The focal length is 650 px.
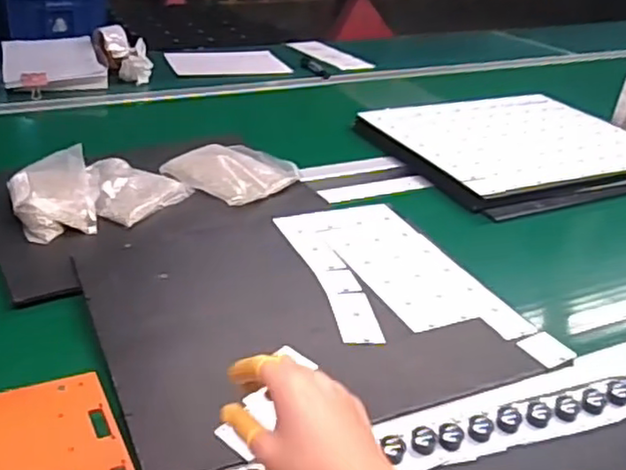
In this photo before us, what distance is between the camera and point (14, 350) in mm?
701

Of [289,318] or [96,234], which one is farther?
[96,234]

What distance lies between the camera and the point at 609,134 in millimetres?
1296

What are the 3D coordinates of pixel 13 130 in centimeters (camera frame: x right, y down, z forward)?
(-90.5, -31.5, 184.7)

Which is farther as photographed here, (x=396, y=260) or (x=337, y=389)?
(x=396, y=260)

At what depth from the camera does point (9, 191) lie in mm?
862

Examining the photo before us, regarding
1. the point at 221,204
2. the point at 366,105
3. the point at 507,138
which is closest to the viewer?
the point at 221,204

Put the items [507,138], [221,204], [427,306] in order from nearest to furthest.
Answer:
1. [427,306]
2. [221,204]
3. [507,138]

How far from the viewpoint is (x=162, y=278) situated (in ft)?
2.55

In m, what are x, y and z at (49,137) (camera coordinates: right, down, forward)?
(-0.765, -0.283, 1.793)

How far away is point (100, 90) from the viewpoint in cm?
133.4

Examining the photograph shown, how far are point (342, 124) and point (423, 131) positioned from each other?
346 mm

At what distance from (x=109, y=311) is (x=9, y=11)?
1964 mm

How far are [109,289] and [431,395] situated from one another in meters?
0.37

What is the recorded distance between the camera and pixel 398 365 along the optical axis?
0.71m

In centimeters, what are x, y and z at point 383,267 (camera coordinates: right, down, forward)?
(8.8, 4.2, 86.0)

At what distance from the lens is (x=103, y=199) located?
0.90 metres

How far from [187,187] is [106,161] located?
148 millimetres

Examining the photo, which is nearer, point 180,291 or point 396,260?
point 180,291

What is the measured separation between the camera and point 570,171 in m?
1.13

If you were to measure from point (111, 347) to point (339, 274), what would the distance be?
0.30m

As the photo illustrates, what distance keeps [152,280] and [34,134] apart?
4.082 ft

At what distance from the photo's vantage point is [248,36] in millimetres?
2831
